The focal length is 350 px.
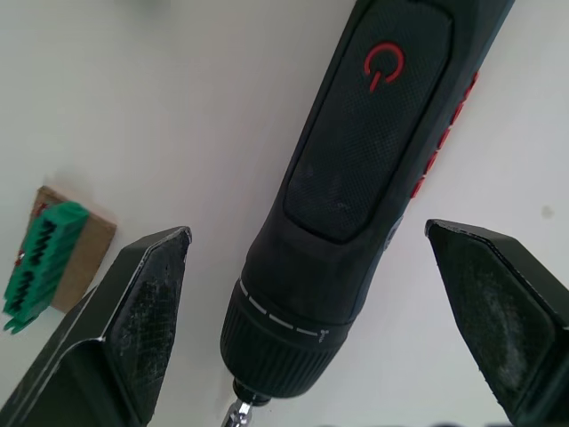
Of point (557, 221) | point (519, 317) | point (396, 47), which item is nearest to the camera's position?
point (519, 317)

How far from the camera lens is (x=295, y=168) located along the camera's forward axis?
0.355 feet

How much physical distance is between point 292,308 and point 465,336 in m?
0.047

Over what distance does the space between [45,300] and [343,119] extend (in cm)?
15.8

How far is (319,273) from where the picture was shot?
10.3 cm

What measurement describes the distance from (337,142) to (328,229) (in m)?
0.025

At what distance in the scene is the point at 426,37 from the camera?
88 millimetres

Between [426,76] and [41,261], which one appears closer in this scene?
[426,76]

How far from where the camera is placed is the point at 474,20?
3.42 inches

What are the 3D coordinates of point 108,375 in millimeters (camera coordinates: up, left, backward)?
(-29, 31, -60)

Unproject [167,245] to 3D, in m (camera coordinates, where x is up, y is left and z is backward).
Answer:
(-0.009, 0.029, -0.086)

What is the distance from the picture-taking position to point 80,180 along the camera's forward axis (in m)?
0.154

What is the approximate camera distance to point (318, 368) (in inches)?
4.59

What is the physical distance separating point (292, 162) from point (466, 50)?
0.056 metres

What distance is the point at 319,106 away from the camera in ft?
0.340

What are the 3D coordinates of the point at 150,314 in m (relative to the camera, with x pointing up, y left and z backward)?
(-0.022, 0.028, -0.072)

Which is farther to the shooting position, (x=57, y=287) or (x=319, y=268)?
(x=57, y=287)

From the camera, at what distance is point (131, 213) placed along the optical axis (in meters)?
0.158

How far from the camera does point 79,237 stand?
0.507 feet

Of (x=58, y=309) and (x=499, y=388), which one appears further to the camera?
(x=58, y=309)

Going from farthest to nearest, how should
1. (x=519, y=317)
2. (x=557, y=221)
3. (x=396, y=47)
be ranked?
(x=557, y=221), (x=396, y=47), (x=519, y=317)

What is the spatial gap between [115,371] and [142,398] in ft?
0.042

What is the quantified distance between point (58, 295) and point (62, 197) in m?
0.048
